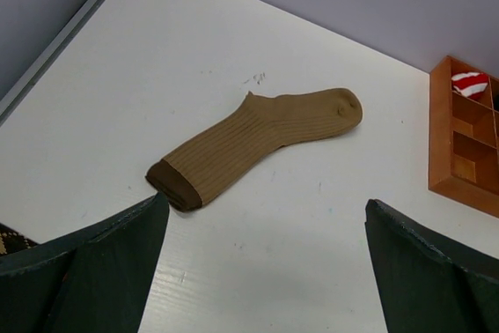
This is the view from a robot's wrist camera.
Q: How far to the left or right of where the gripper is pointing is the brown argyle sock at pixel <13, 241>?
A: Maybe 24.7 centimeters to the left.
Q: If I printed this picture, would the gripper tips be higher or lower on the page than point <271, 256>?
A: In the picture, the gripper tips appear higher than point <271, 256>.
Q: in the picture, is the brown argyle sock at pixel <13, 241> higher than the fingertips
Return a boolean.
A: False.
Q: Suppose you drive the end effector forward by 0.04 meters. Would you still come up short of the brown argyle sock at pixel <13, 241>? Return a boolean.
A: true
